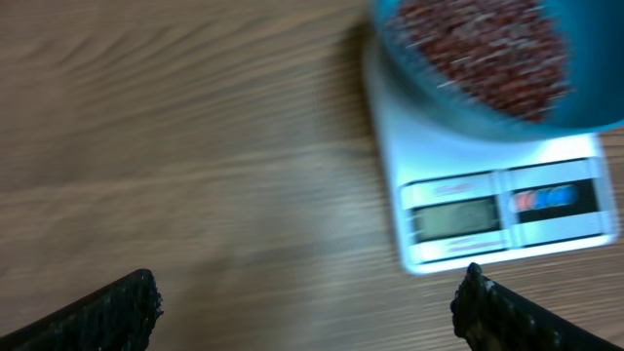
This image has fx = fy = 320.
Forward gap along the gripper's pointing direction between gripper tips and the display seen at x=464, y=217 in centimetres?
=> ~11.3 cm
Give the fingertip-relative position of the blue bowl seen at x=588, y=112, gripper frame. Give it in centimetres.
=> right 15.6 cm / up 2.7 cm / forward 10.4 cm
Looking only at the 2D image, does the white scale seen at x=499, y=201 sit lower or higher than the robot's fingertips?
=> higher
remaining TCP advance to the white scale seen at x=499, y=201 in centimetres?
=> ~12.1 cm
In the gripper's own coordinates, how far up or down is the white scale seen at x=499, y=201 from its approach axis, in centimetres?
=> down 4.1 cm
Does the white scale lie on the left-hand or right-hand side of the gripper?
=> right
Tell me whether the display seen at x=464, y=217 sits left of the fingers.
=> no
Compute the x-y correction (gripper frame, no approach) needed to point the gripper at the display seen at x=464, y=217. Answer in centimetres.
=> right 10.5 cm / down 5.0 cm
